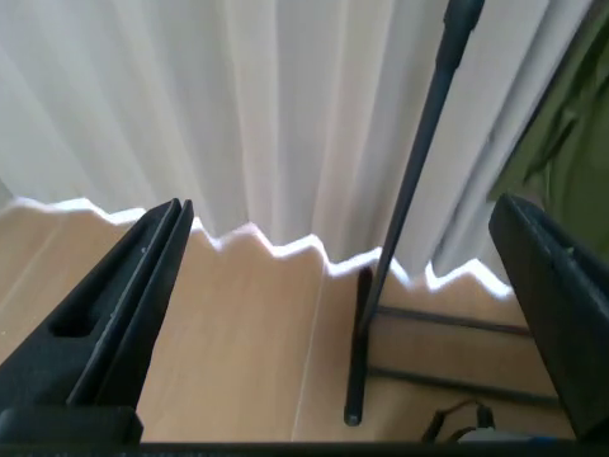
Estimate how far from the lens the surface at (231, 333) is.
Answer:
1.064 m
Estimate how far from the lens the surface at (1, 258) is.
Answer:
1.221 m
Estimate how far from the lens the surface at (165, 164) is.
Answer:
1.014 m
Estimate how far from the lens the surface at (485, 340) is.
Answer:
1.035 m
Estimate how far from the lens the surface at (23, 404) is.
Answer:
0.090 m
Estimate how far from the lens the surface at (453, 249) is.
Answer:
1.011 m
